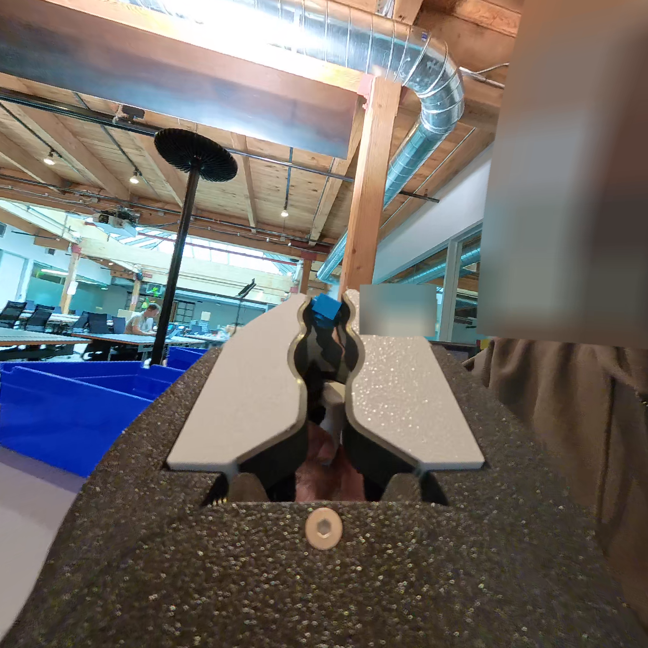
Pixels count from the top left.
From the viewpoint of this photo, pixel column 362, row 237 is 195 centimetres away.
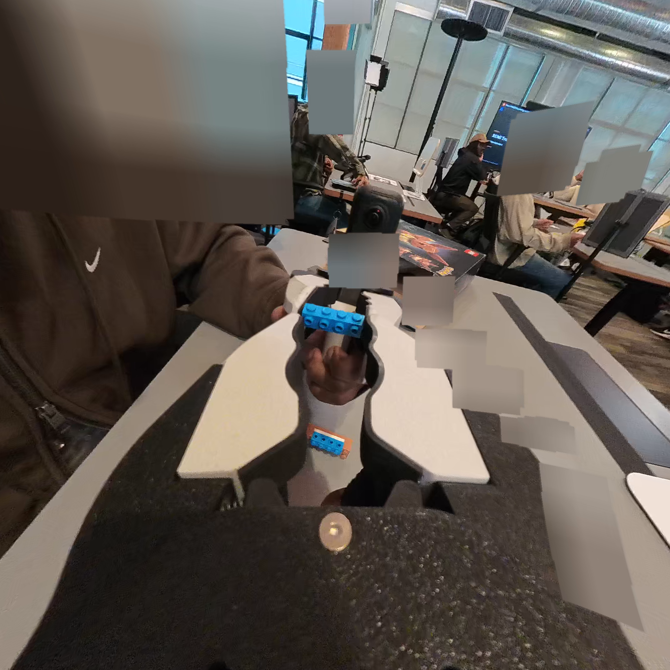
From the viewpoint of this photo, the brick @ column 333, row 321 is 14 centimetres away.
